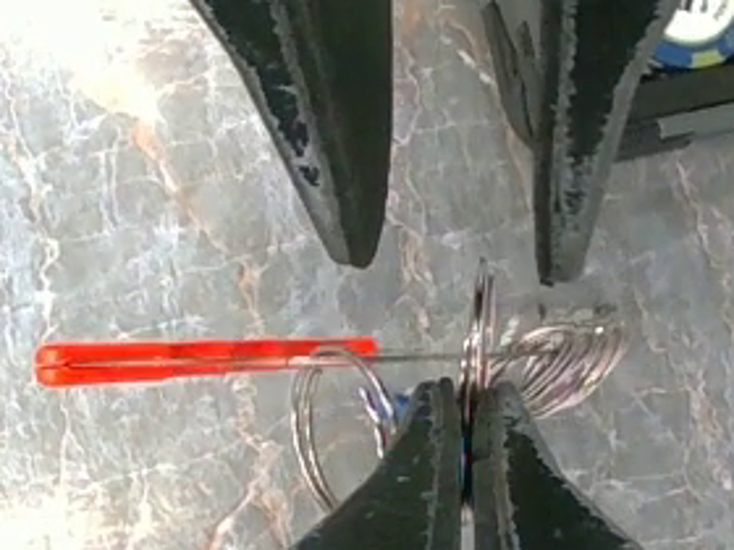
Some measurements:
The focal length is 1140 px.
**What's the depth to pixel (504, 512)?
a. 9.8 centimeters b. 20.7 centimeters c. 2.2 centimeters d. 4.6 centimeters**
a. 9.8 centimeters

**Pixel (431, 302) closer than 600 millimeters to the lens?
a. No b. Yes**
b. Yes

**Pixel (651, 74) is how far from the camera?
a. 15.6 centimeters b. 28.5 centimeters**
b. 28.5 centimeters

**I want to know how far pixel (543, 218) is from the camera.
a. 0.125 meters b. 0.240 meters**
a. 0.125 meters

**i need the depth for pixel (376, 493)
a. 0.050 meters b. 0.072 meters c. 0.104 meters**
c. 0.104 meters

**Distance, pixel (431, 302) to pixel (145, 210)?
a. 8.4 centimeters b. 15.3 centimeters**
a. 8.4 centimeters

